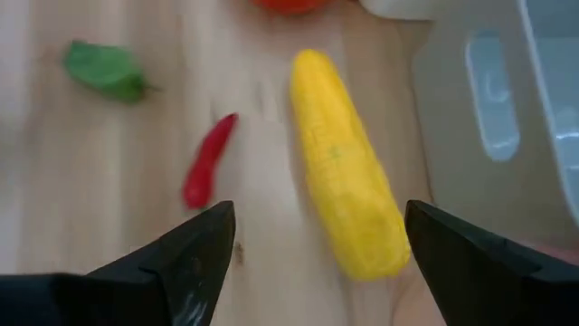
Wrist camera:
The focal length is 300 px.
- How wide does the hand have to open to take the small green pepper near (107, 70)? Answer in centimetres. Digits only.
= 2.4
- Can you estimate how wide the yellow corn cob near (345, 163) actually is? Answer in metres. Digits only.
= 0.037
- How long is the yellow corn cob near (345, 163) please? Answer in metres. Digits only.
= 0.117
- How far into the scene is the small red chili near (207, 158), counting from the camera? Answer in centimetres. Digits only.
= 15.1
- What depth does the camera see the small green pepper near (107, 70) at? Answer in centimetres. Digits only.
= 13.9
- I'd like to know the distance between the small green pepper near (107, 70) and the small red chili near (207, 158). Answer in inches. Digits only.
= 2.5
